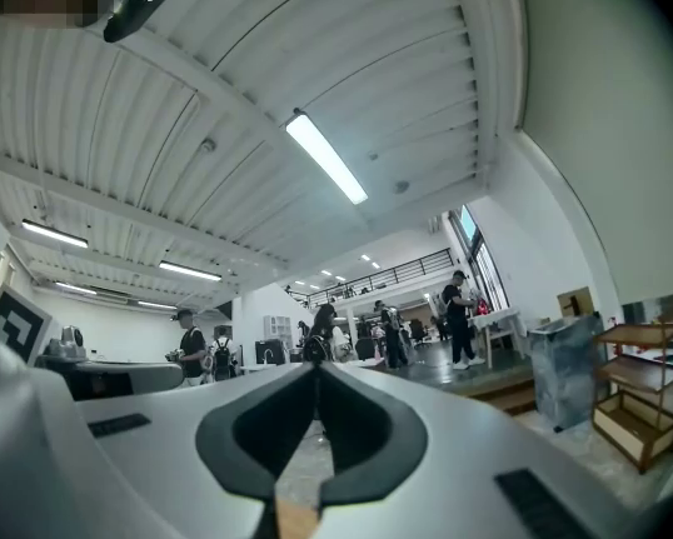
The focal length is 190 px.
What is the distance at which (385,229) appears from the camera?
9.673 ft

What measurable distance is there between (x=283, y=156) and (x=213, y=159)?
27.30 inches

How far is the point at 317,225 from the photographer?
113.67 inches

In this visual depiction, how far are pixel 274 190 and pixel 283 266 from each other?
2.003 meters

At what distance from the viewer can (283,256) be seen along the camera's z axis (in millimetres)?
3633

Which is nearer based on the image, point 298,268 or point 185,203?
point 185,203

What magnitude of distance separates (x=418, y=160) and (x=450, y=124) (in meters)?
0.551

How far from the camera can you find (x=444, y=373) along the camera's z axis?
2.562 metres

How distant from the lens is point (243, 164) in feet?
5.285

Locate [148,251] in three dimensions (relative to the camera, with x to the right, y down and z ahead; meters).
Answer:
(-3.260, -0.318, 2.373)

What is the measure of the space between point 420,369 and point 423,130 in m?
3.660

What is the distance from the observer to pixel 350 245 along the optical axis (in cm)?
322.2

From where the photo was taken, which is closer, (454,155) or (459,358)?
(454,155)

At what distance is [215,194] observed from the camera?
1844 mm

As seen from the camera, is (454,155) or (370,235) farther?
(370,235)

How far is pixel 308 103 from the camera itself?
4.059ft

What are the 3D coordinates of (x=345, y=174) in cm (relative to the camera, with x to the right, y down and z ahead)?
(9.8, -87.2, 163.7)

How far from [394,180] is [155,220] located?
10.314ft

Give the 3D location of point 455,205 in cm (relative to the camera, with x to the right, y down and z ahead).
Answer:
(174.0, -91.4, 247.1)

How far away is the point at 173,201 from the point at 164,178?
38.3 cm

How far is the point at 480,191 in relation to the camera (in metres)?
2.299

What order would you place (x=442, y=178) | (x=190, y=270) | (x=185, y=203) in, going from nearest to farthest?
(x=185, y=203), (x=442, y=178), (x=190, y=270)

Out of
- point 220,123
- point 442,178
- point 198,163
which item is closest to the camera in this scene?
point 220,123
